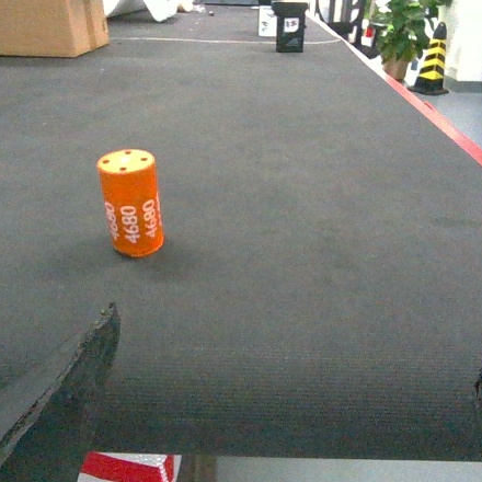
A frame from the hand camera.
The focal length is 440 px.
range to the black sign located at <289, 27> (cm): 122
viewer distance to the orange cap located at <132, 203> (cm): 34
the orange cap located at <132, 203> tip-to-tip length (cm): 9
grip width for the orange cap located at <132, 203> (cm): 4
